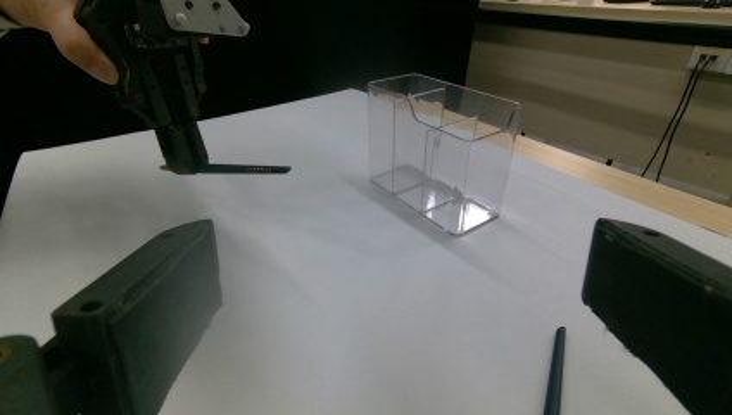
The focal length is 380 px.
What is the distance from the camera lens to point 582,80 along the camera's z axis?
133.5 centimetres

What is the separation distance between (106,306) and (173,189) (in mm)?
370

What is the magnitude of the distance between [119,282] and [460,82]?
4.998 ft

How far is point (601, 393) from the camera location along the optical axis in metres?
0.192

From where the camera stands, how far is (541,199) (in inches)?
13.92

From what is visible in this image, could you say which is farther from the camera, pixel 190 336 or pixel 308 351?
pixel 308 351

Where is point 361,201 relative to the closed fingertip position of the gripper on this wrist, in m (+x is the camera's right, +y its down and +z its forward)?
(-0.012, -0.012, 0.248)

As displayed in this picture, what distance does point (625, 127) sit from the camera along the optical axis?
128.1 centimetres

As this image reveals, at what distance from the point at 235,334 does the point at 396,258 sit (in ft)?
0.408

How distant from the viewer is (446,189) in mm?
296

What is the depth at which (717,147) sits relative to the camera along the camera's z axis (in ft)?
3.677

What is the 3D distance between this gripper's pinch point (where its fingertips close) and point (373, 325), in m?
0.139

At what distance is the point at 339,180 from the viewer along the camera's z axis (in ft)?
1.293

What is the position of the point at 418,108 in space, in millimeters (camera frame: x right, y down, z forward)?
(47, -87, 330)

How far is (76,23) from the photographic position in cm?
23.6

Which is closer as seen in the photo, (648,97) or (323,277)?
(323,277)

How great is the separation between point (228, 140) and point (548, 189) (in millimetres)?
388

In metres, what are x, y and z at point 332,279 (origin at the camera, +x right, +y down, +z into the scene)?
(-0.024, 0.052, 0.270)

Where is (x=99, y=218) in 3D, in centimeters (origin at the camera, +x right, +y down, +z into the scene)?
(-24.3, 1.1, 34.1)

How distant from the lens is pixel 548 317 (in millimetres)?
236

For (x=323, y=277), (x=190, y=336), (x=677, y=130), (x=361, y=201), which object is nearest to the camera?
(x=190, y=336)

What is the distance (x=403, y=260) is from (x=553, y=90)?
1424 millimetres

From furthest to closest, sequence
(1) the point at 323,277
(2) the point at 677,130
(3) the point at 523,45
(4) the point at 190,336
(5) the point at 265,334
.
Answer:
(3) the point at 523,45
(2) the point at 677,130
(1) the point at 323,277
(5) the point at 265,334
(4) the point at 190,336

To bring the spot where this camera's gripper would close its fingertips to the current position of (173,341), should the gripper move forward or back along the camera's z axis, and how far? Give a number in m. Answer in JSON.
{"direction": "back", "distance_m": 0.044}

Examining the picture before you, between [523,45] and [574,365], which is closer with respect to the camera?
[574,365]

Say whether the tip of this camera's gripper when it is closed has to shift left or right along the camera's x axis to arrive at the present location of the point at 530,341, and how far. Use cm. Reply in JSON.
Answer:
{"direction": "right", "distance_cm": 8.9}

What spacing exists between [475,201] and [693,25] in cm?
90.0
